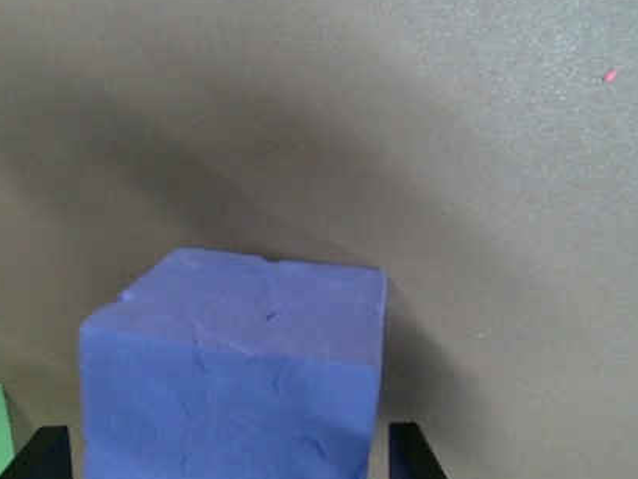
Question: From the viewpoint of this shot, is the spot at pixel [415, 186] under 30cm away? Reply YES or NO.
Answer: YES

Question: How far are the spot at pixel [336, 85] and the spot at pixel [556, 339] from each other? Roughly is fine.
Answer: Taking depth into account, the spot at pixel [336, 85] and the spot at pixel [556, 339] are 9cm apart.

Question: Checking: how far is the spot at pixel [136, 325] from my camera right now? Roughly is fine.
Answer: The spot at pixel [136, 325] sits 12cm from the camera.

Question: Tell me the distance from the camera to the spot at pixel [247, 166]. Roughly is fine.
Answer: The spot at pixel [247, 166] appears at a camera distance of 16cm.

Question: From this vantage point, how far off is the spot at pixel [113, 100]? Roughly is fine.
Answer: The range from the camera to the spot at pixel [113, 100] is 16cm.

